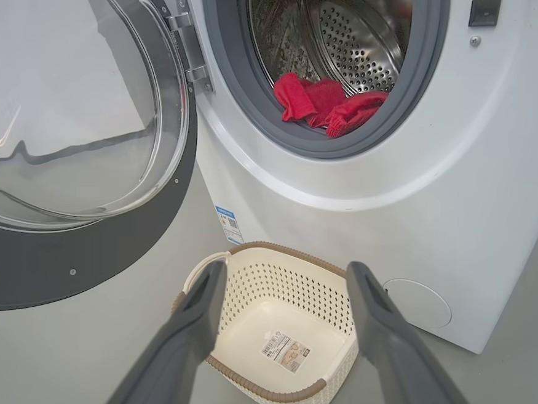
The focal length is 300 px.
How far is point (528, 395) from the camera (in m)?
0.395
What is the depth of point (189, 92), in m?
0.465
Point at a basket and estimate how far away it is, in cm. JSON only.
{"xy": [286, 350], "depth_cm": 51.1}
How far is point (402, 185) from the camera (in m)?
0.363
